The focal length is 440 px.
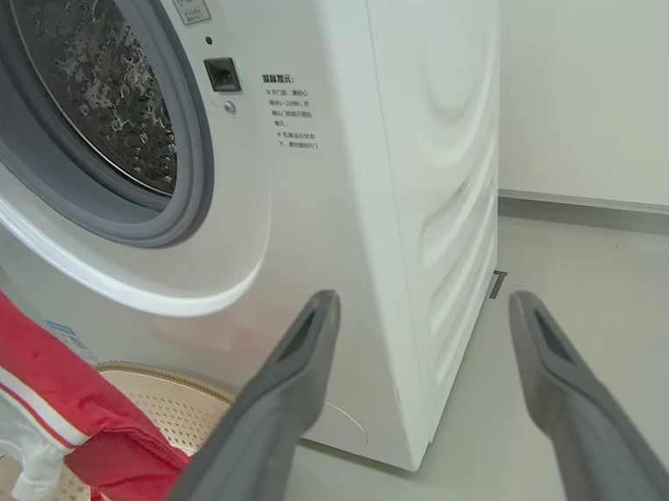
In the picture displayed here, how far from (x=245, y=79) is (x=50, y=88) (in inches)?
14.56

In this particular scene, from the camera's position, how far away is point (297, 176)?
11.85 inches

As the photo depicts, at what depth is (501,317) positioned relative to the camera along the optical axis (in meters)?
0.691

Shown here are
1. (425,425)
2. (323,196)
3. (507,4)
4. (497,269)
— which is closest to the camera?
(323,196)

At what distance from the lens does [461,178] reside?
506 mm

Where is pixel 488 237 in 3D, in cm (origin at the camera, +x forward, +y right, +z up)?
(70.5, 25.4, 2.5)

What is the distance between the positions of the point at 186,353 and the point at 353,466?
0.245m

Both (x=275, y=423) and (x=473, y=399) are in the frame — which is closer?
(x=275, y=423)

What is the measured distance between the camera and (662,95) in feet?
2.123

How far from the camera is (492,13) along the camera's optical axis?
21.68 inches

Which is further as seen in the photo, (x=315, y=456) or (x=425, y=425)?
(x=315, y=456)

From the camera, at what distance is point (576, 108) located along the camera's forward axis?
732 mm

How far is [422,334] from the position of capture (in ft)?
1.436

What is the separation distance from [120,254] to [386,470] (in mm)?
392

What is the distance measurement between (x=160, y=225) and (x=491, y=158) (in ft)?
1.507

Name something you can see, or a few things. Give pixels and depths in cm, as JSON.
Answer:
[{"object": "basket", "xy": [142, 370], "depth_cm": 54.6}, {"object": "clothes", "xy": [19, 344], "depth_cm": 30.3}]

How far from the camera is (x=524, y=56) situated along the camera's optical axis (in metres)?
0.733

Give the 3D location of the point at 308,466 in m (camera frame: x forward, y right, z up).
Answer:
(0.537, -0.036, -0.273)
